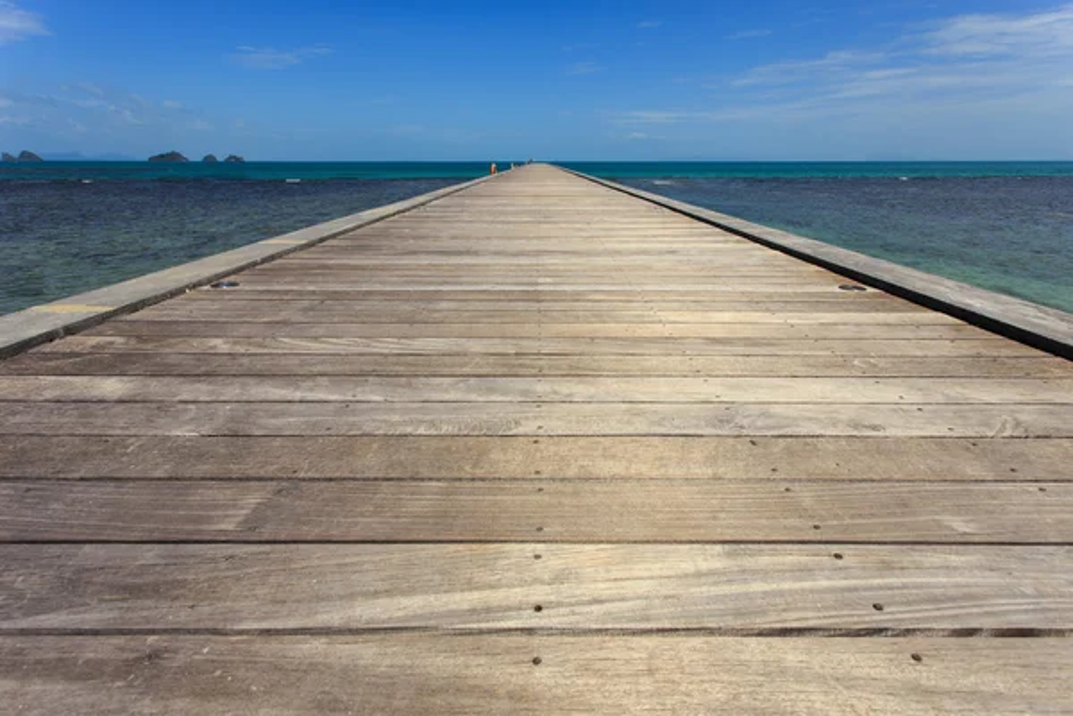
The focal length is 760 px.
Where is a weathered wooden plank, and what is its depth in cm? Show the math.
Location: (539, 349)
Endpoints: (38, 349), (1032, 349)
Apparent size = 1032 - 38 = 994 px
Actual size: about 265.0 cm
Depth = focal length * actual size / apparent size = 760 * 265.0 / 994 = 202.6 cm
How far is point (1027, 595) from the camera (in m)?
1.09
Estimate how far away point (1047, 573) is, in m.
1.14
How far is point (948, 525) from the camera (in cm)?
124.4
